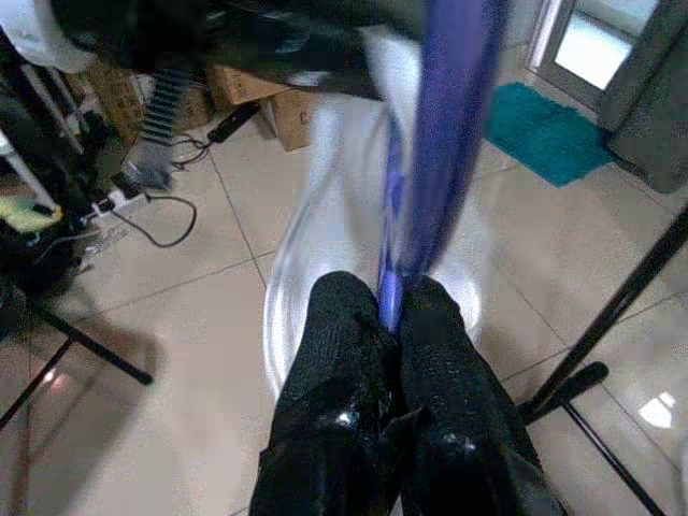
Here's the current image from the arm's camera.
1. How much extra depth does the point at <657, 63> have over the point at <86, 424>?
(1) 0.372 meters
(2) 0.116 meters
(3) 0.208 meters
3
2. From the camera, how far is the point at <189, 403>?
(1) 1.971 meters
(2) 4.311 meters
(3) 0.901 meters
3
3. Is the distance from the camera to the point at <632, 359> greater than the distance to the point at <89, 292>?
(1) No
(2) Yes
1
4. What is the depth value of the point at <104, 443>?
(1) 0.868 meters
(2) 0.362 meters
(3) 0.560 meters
1
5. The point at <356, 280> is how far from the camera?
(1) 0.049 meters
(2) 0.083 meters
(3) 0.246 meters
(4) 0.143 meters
2
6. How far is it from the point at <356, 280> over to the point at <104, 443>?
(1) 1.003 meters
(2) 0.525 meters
1
